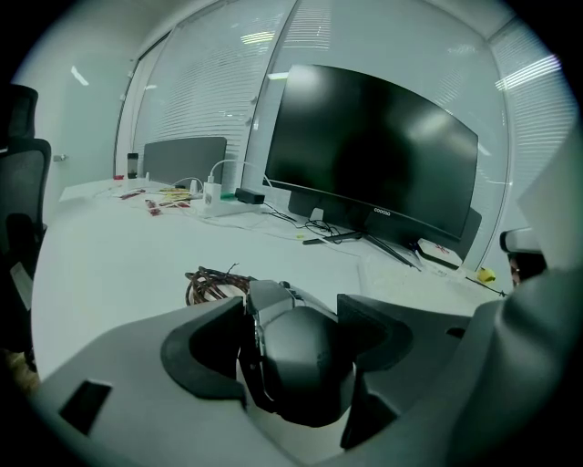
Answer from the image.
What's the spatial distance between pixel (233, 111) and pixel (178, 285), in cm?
65.8 cm

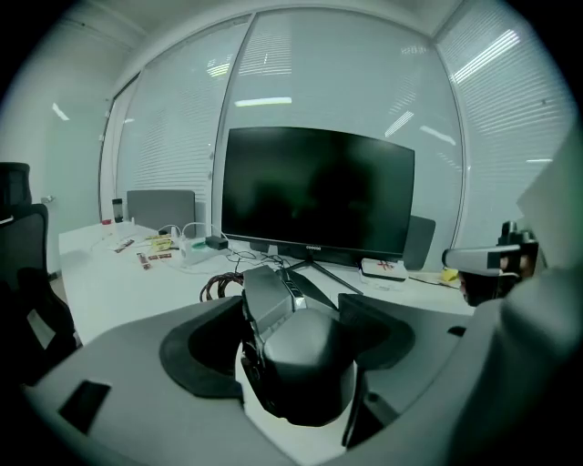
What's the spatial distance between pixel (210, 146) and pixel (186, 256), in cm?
49.4 cm

